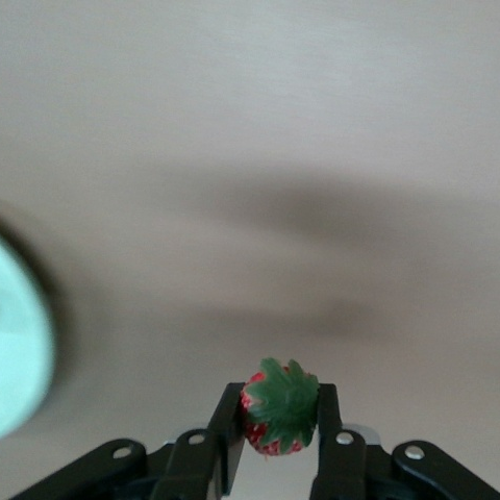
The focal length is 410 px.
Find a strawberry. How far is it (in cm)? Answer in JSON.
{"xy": [279, 396], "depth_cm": 14.1}
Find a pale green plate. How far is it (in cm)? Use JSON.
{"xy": [11, 333], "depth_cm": 28.2}
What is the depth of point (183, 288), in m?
0.276
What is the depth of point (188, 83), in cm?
23.7
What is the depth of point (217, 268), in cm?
27.2
